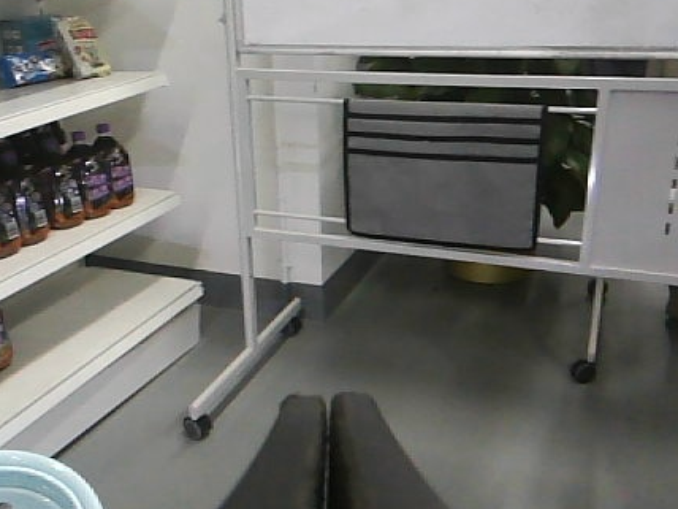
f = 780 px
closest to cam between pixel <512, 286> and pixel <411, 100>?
pixel <411, 100>
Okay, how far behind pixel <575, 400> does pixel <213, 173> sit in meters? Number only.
0.36
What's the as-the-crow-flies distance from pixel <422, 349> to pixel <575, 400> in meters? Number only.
0.42
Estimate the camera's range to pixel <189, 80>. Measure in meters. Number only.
2.10
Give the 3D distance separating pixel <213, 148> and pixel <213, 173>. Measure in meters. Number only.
0.07
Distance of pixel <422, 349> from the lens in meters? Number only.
2.06
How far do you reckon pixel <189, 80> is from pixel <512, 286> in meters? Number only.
1.14
